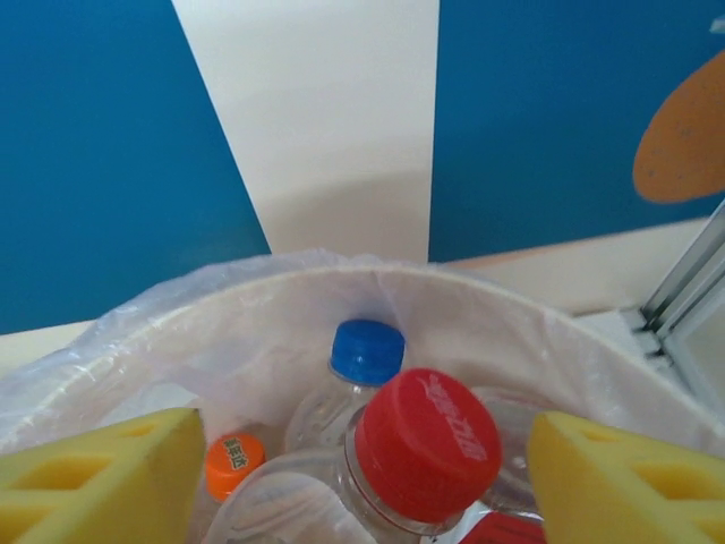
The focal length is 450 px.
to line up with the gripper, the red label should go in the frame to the left.
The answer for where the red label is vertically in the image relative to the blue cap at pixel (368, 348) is down.
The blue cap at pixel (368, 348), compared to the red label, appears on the left side in the image.
